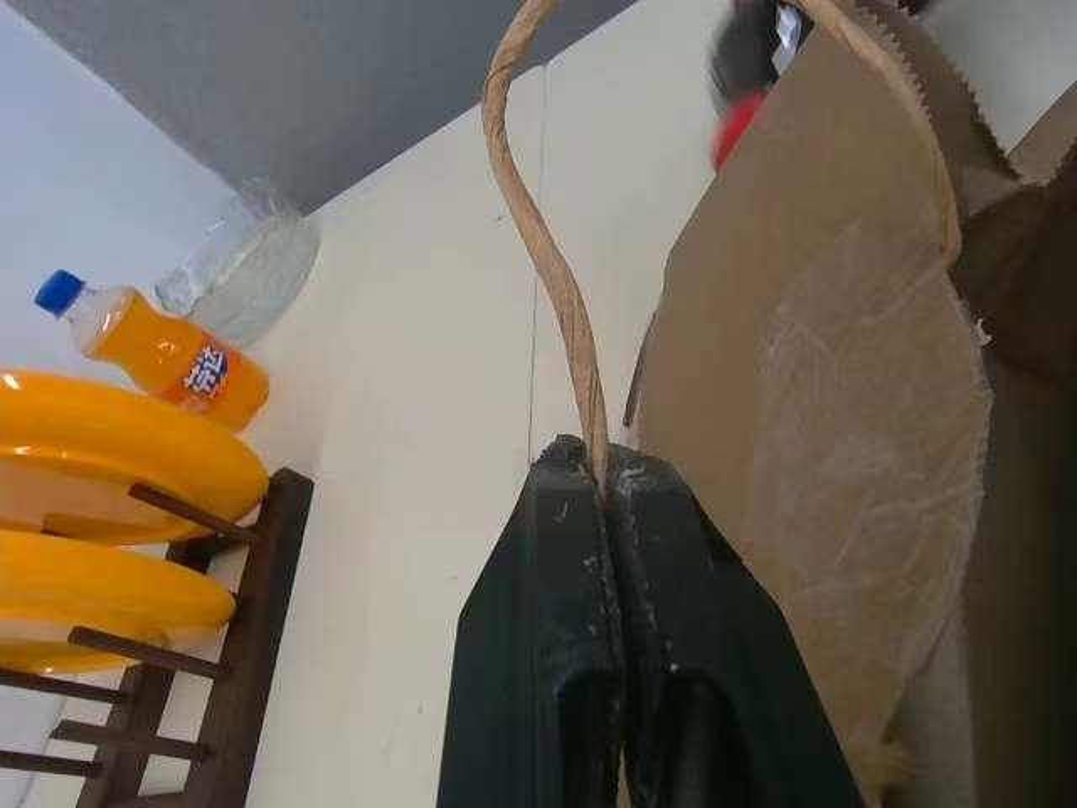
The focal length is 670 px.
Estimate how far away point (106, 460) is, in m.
0.308
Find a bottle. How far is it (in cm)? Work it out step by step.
Position in the image: (170, 357)
Edge pixels: (131, 379), (168, 317)
Size in the image = √((168 − 131)² + (379 − 317)²) = 72 px
Real size ≈ 4.9 cm
Distance from the camera = focal length × real size ÷ size in the image = 670 × 4.9 ÷ 72 = 45.6 cm
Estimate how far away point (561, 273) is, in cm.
10.0
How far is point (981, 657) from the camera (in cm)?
15.5
